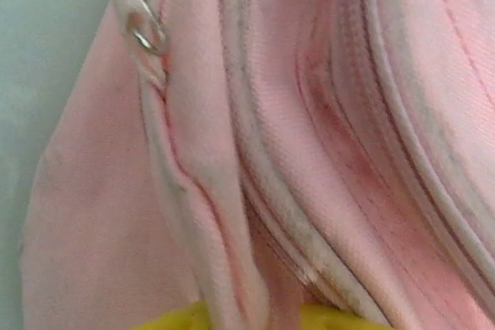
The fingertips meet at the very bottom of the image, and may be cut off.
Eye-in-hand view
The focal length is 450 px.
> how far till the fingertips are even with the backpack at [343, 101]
2.1 centimeters.
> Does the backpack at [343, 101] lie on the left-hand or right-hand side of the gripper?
Right.
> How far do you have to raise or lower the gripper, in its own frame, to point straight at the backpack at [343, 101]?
4.1 centimeters up.
